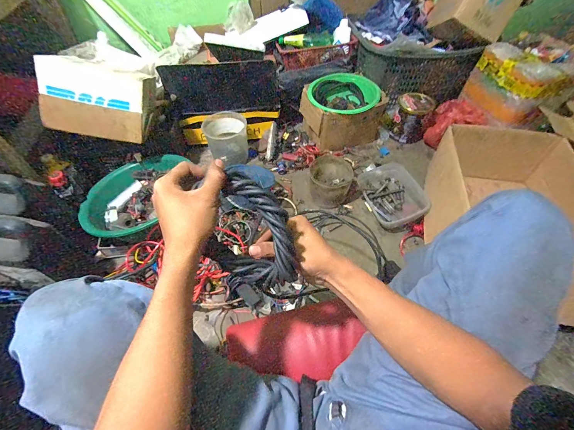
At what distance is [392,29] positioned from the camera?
3.723ft

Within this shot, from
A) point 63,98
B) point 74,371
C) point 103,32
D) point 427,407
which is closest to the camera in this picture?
point 74,371

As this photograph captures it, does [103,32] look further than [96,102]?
Yes

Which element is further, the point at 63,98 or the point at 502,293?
the point at 63,98

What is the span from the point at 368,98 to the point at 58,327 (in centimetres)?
114.0

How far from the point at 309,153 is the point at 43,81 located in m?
0.822

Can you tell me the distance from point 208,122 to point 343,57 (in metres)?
0.596

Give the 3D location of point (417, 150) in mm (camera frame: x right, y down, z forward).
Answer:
(537, -265, 1157)

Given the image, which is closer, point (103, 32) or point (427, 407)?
point (427, 407)

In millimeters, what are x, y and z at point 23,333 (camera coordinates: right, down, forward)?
(-267, 120, 284)

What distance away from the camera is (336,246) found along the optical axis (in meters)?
0.922

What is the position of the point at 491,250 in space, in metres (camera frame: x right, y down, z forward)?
(0.287, 0.050, 0.393)

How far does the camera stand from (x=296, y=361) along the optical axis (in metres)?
0.517

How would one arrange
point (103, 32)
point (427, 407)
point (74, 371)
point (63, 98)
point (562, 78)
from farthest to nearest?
point (103, 32) → point (562, 78) → point (63, 98) → point (427, 407) → point (74, 371)

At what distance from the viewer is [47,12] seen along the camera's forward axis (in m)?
0.896

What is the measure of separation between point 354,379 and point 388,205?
648 millimetres

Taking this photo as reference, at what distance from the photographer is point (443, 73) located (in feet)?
3.458

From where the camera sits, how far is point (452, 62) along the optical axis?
40.10 inches

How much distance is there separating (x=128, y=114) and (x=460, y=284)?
92.1 centimetres

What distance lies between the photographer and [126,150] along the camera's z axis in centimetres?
96.1

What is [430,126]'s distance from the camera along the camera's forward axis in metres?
1.109

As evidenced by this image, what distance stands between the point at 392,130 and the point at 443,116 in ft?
0.618

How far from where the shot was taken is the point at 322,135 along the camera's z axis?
3.642 feet
